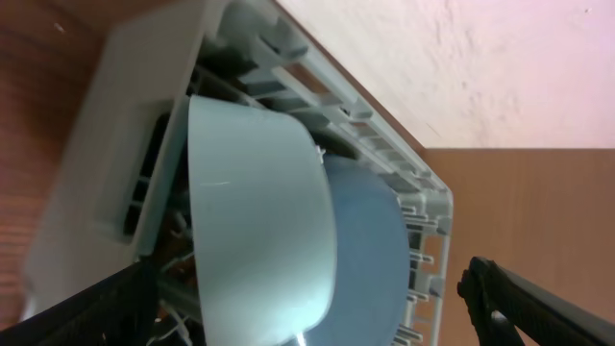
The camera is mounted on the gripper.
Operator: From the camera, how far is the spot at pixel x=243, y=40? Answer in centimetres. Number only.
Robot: 18.9
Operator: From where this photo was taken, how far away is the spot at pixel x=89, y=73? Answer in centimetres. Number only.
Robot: 18.9
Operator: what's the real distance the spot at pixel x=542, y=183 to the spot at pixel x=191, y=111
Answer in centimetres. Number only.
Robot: 63.6
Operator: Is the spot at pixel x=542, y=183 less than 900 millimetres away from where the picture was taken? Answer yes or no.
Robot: yes
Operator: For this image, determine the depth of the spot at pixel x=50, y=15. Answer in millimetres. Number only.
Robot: 173
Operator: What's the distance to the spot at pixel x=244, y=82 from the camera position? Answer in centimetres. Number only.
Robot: 24.8
